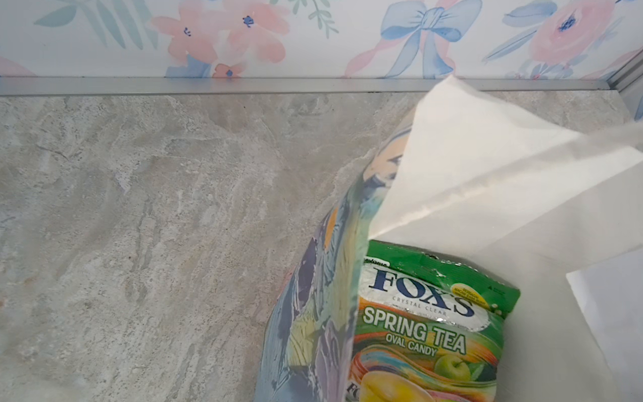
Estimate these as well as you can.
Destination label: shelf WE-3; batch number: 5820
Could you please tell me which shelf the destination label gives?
The destination label gives shelf WE-3.

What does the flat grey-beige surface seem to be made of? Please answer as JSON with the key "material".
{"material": "stone or a stone-like material"}

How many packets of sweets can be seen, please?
Just one.

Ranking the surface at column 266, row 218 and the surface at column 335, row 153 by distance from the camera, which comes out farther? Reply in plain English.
Of the surface at column 266, row 218 and the surface at column 335, row 153, the one sitting further away is the surface at column 335, row 153.

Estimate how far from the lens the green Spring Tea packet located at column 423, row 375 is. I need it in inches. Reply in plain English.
The green Spring Tea packet located at column 423, row 375 sits 8.4 inches from the camera.

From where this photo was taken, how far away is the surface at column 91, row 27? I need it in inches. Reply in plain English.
The surface at column 91, row 27 lies at roughly 14.8 inches from the camera.

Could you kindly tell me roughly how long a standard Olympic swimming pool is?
A standard Olympic swimming pool is 50 metres long.

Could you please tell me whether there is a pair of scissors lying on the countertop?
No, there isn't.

